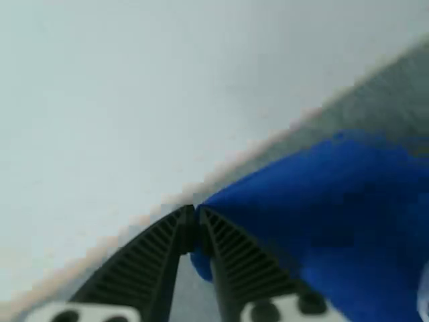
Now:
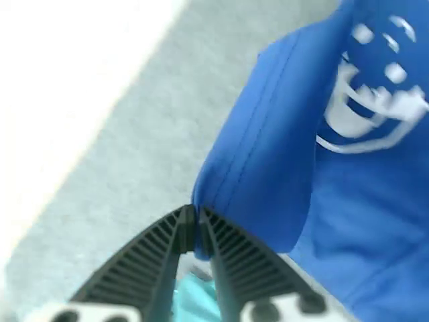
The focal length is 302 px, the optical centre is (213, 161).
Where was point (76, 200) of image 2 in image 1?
hidden
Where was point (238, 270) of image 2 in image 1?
on the gripper
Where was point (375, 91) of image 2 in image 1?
out of view
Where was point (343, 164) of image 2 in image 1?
out of view
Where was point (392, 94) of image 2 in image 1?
out of view
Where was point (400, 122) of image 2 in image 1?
out of view
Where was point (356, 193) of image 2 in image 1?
out of view
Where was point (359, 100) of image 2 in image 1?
out of view
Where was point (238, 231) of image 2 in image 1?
on the gripper
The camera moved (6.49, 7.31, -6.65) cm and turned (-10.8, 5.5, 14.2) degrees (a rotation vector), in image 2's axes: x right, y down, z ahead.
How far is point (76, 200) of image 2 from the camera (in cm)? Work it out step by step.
Match in image 1: hidden, so can't triangulate
Depth by eye ≈ 46.3 cm
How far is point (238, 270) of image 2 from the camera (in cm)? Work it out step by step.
Match in image 1: it moves with the camera, so can't triangulate
Depth by eye ≈ 9.3 cm
